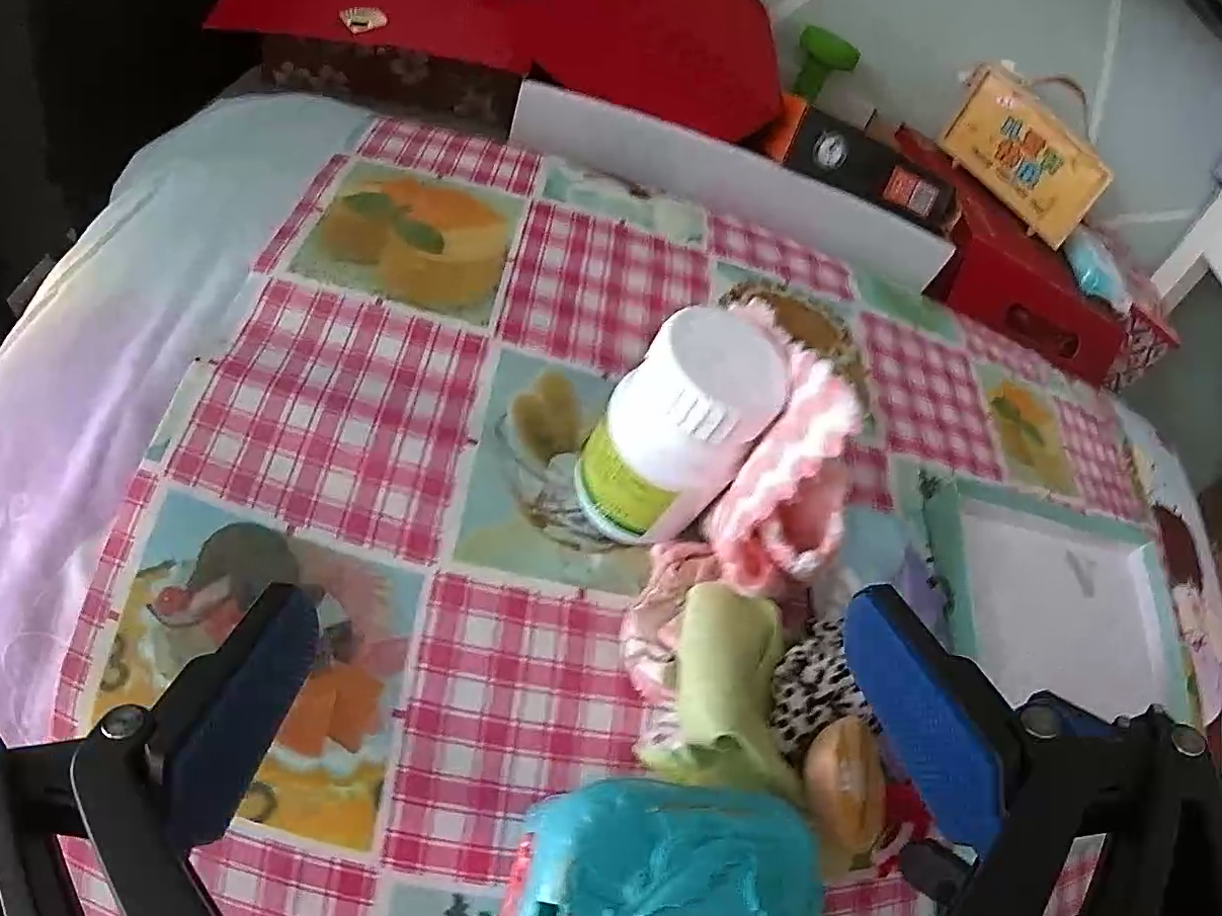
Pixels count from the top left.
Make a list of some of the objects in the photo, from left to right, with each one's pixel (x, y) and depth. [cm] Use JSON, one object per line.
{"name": "white bottle", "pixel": [677, 429], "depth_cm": 20.5}
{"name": "light green cloth", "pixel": [731, 644], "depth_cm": 19.6}
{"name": "black box", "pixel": [808, 141], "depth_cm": 42.8}
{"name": "red box", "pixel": [1000, 276], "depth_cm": 52.0}
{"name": "yellow box", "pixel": [1048, 175], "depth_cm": 52.2}

